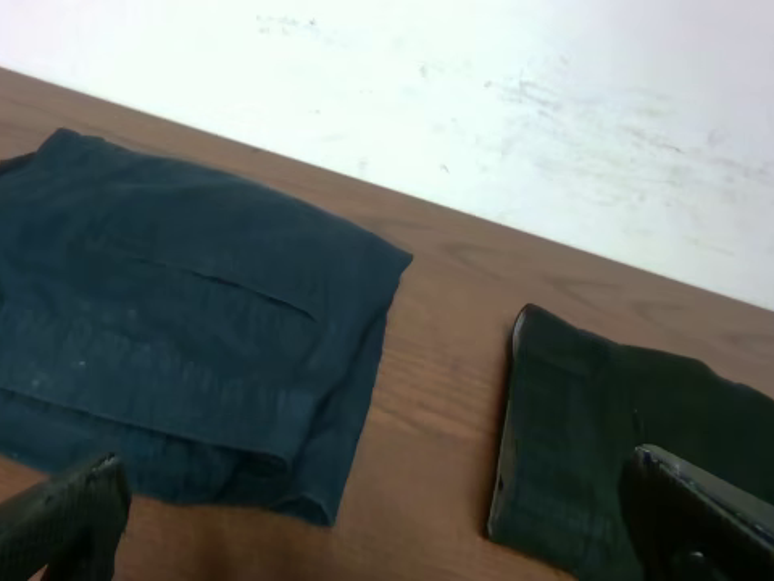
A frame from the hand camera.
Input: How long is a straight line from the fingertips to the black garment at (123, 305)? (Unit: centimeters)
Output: 22.0 centimeters in a straight line.
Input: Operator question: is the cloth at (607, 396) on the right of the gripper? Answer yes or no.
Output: yes
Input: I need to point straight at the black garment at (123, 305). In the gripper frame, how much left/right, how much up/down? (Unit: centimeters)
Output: It's 13.1 centimeters left and 5.4 centimeters down.
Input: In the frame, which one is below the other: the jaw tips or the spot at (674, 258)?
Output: In the frame, the jaw tips are below the spot at (674, 258).
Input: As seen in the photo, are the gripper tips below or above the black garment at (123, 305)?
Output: In the photo, the gripper tips are below the black garment at (123, 305).
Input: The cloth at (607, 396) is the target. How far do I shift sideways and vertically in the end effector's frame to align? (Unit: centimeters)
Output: Shift 16.0 centimeters right and 15.2 centimeters down.
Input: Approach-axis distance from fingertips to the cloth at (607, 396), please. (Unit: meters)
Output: 0.222 meters or so.
